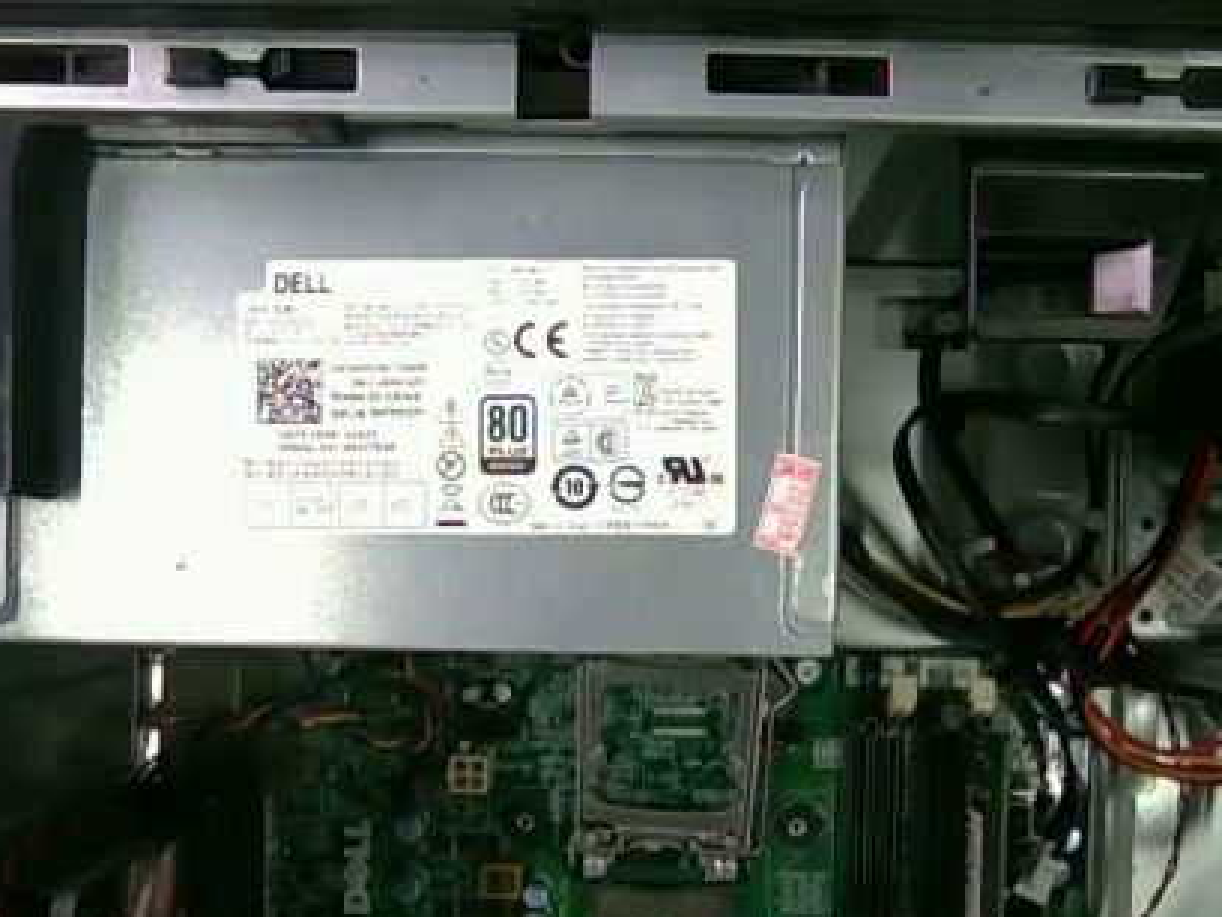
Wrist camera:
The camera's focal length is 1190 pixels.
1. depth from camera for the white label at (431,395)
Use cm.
18.3 cm
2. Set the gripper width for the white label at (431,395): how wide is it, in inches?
1.7 in
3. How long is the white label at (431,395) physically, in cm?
7.7 cm
